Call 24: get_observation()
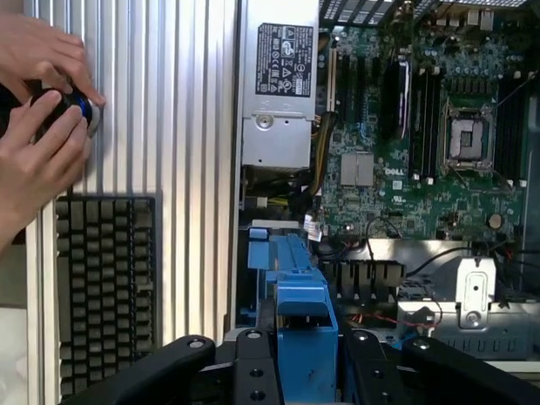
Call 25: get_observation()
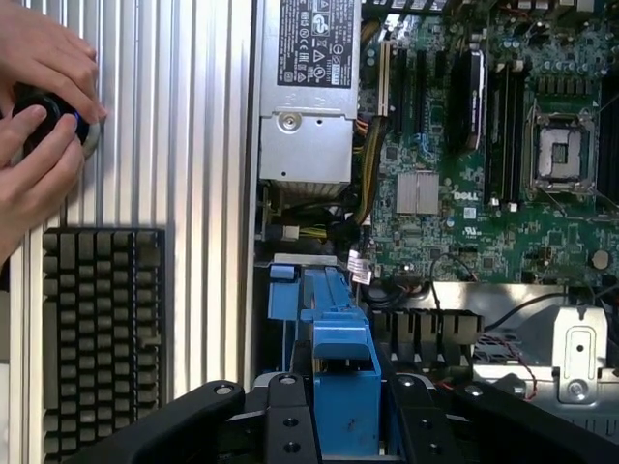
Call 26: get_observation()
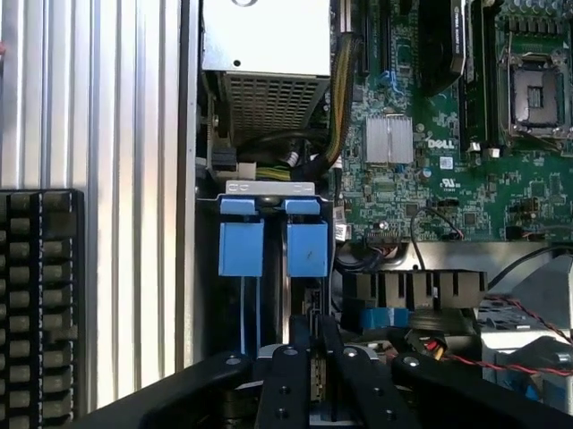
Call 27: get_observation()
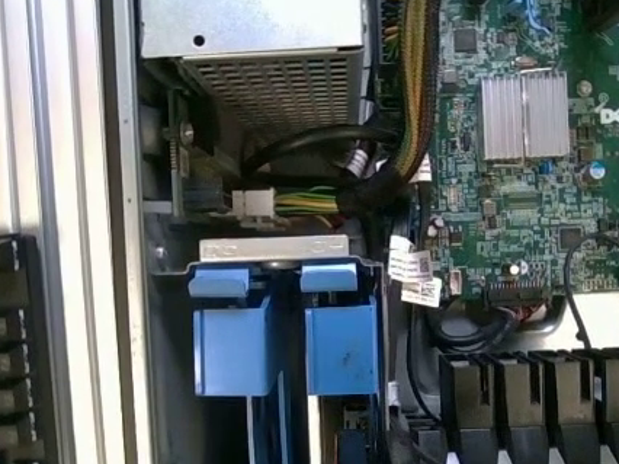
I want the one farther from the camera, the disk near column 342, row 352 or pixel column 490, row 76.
Pixel column 490, row 76.
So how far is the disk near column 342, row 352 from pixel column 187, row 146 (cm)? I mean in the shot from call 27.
About 8.7 centimeters.
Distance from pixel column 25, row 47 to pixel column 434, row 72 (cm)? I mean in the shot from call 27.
About 25.2 centimeters.
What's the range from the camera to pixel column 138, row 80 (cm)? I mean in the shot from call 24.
About 47.4 centimeters.
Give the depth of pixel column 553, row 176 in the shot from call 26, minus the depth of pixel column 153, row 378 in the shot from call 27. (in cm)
18.5 centimeters.
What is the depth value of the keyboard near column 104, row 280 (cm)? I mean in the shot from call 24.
About 45.2 centimeters.
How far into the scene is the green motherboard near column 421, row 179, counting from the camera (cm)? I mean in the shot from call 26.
About 32.8 centimeters.
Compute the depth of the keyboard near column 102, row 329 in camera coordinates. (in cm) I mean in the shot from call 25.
About 39.9 centimeters.
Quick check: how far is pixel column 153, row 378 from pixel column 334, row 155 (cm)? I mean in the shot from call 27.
About 18.7 centimeters.
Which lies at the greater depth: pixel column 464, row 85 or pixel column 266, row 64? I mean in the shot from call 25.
Pixel column 464, row 85.
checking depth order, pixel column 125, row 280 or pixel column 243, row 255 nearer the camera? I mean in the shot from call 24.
Pixel column 243, row 255.
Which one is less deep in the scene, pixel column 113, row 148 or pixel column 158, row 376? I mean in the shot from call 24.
Pixel column 158, row 376.
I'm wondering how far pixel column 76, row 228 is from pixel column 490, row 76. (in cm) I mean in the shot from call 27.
About 25.0 centimeters.
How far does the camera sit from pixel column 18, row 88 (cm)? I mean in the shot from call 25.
About 39.6 centimeters.
